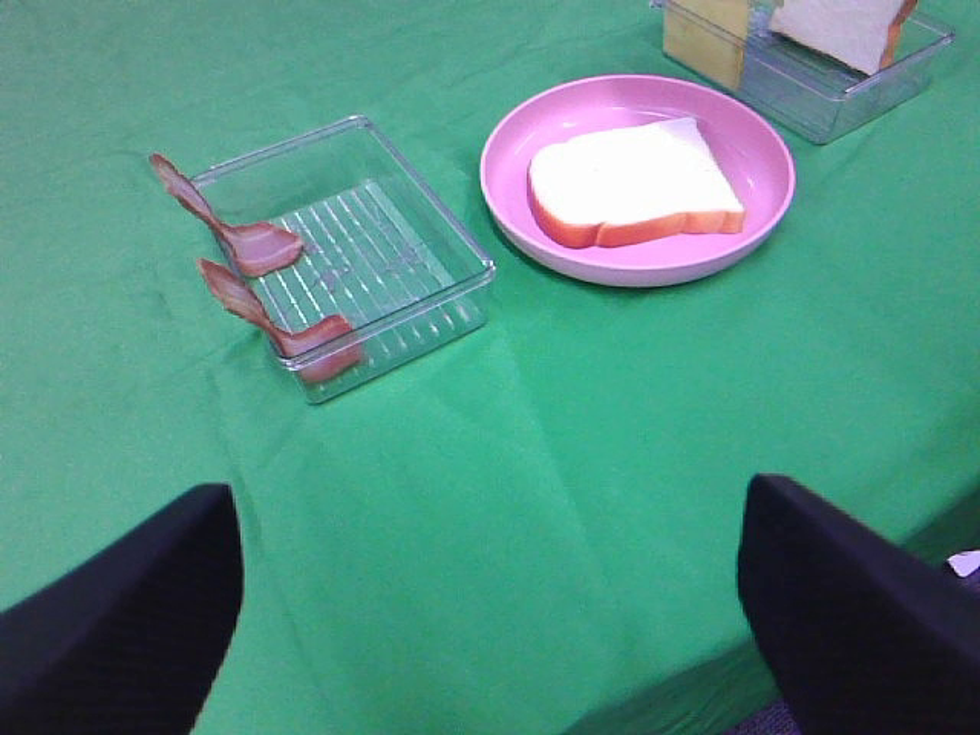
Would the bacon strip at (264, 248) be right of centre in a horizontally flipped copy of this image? yes
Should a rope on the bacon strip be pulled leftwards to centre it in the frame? no
